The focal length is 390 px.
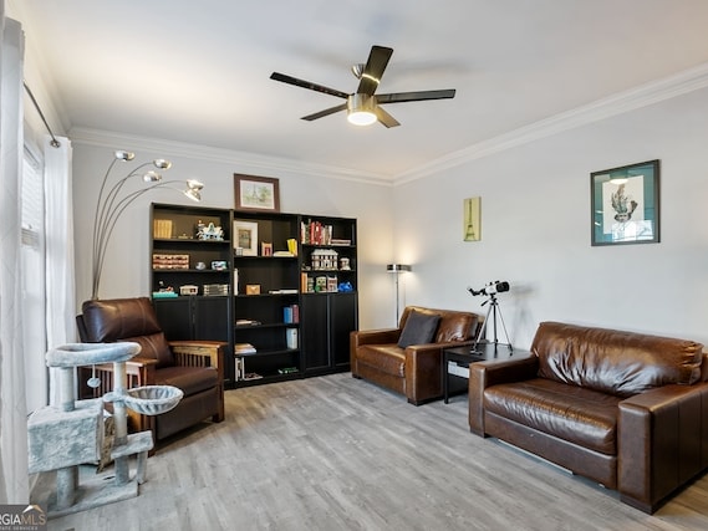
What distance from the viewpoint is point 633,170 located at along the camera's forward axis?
10.00ft

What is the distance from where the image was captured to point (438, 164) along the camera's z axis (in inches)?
196

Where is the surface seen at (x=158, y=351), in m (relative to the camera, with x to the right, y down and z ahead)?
(-1.72, 0.76, 3.50)

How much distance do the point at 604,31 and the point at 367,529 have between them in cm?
312

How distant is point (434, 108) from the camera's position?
3.39 meters

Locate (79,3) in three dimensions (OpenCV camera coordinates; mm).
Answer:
(-1453, -1390, 2113)

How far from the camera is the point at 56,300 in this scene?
292 centimetres

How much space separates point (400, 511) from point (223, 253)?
11.2 ft

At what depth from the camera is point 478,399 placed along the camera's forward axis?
300 centimetres

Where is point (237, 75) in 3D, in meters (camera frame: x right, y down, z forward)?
(-0.84, -1.38, 2.85)

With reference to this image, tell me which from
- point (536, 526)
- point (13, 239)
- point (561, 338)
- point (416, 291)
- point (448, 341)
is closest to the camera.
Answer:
point (13, 239)

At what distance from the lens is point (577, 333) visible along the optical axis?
10.2 feet

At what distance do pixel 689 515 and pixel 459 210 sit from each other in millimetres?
3382

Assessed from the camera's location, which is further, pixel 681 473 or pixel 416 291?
pixel 416 291

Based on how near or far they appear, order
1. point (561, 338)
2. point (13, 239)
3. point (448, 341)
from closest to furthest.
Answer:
point (13, 239), point (561, 338), point (448, 341)

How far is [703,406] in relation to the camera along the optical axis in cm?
233

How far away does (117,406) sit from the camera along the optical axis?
8.24 ft

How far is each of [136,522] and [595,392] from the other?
118 inches

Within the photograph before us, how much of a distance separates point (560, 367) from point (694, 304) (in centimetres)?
102

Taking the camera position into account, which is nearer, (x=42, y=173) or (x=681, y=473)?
(x=681, y=473)

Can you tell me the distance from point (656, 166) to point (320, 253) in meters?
3.57

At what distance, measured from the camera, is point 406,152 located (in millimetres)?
4666
